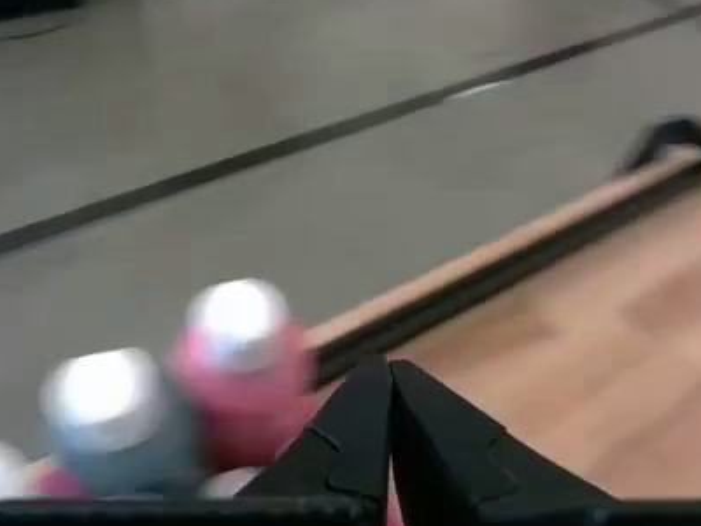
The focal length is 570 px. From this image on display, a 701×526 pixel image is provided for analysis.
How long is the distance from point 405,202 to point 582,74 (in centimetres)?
107.4

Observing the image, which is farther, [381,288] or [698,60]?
[698,60]

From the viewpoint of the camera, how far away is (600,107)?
2.12 m

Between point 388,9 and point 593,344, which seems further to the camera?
point 388,9

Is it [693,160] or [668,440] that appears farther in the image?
[693,160]

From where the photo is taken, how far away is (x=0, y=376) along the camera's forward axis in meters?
1.23

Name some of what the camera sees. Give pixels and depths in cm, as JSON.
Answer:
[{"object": "pink bottle", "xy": [240, 369], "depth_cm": 20.2}, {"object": "purple-grey bottle", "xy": [120, 421], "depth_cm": 16.9}]

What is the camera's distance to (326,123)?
192.0 centimetres

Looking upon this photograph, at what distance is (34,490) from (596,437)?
0.31m

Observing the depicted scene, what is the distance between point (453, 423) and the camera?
3.03 inches

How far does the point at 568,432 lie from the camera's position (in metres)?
0.36

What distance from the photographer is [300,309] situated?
1422 millimetres

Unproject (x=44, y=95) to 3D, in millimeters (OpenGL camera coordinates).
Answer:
(-1026, 560, -1884)

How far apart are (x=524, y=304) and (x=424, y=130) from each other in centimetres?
159.8

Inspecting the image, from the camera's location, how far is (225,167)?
1737 mm

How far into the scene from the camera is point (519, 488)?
0.197ft

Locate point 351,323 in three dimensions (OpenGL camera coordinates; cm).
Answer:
(0.0, -4.0, -37.6)

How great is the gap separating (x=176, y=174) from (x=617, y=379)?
1.53m
